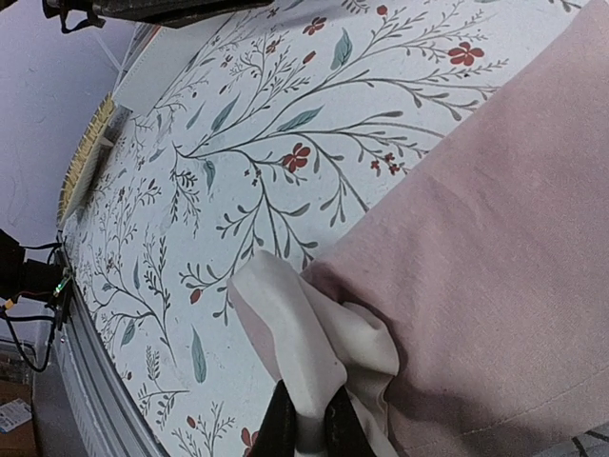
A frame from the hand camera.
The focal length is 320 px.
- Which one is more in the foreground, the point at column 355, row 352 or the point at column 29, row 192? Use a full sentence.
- From the camera's viewpoint, the closer of the point at column 355, row 352 and the point at column 29, row 192 is the point at column 355, row 352.
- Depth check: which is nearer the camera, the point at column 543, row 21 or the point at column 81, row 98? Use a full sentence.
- Of the point at column 543, row 21 and the point at column 81, row 98, the shallower in depth is the point at column 543, row 21.
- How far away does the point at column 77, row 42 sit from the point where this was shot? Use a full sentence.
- The z-distance from the camera to the point at column 77, row 42 is 50.5 centimeters.
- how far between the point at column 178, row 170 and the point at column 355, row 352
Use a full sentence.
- Between the point at column 178, row 170 and the point at column 355, row 352, the distance is 19.4 centimeters.
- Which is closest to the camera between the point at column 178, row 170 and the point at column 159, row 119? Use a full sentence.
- Of the point at column 178, row 170 and the point at column 159, row 119, the camera is closer to the point at column 178, row 170.
